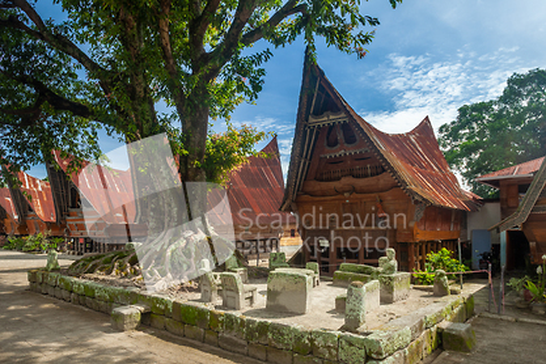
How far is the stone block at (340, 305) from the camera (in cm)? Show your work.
Endpoints: (341, 294), (339, 313)
Actual size ≈ 38.2 cm
Size in the image = sqrt((341 - 339)^2 + (313 - 294)^2) = 19 px
Focal length ≈ 340 px
Distance = focal length * actual size / size in the image = 340 * 38.2 / 19 = 683.6 cm
